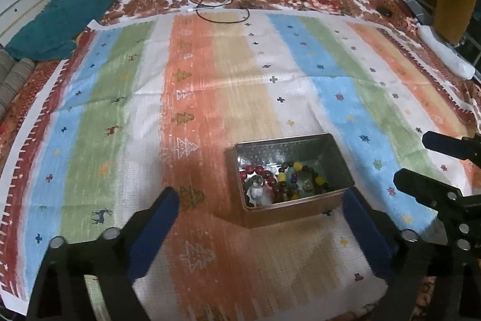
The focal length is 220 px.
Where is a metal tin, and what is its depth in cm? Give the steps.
Position in the image: (320, 148)
Edge pixels: (285, 138), (297, 218)
Apparent size = √((297 − 285)² + (218 − 138)²) = 81 px
True size ≈ 11.1 cm
Depth = focal length × true size ÷ apparent size = 220 × 11.1 ÷ 81 = 30.1 cm
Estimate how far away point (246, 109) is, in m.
0.415
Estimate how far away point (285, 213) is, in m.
0.257
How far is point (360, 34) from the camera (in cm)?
75.0
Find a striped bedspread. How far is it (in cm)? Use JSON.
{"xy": [146, 110], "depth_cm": 37.8}
